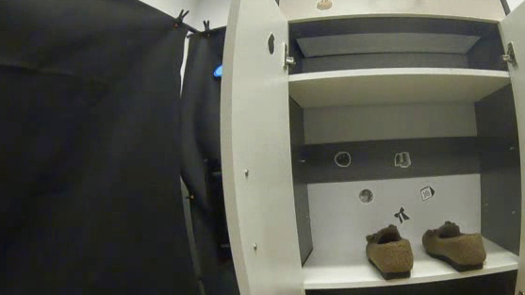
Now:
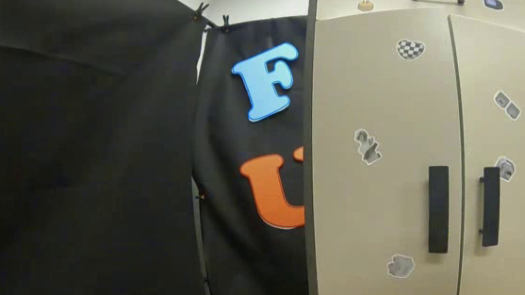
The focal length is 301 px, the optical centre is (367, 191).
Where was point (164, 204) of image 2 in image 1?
[155, 207]
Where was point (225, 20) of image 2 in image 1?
[206, 25]
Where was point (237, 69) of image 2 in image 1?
[218, 72]
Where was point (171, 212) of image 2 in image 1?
[162, 214]
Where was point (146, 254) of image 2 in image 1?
[139, 255]
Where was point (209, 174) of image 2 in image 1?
[198, 176]
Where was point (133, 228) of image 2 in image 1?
[125, 230]
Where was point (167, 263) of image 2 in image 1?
[160, 263]
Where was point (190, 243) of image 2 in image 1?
[183, 243]
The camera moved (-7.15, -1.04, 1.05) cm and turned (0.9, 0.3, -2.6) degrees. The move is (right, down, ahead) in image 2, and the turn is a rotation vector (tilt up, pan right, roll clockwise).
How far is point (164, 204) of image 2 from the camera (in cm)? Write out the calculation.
Same point in image 1: (155, 207)
Lens distortion: too large to triangulate
Estimated depth ~ 95.0 cm
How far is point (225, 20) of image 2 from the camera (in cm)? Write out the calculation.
Same point in image 1: (206, 25)
Lens distortion: too large to triangulate
Estimated depth ~ 114.7 cm
